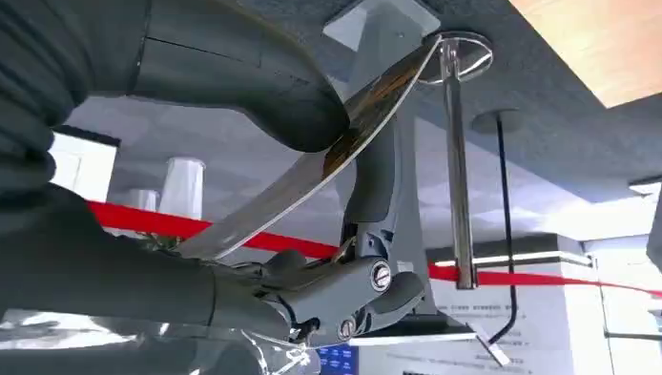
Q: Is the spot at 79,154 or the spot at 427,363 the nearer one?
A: the spot at 79,154
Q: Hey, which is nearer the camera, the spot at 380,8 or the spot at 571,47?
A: the spot at 571,47
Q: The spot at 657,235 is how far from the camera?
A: about 2.72 metres
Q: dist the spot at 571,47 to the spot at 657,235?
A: about 3.10 metres
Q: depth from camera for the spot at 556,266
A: about 4.51 metres
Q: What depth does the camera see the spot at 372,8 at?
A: about 1.32 metres
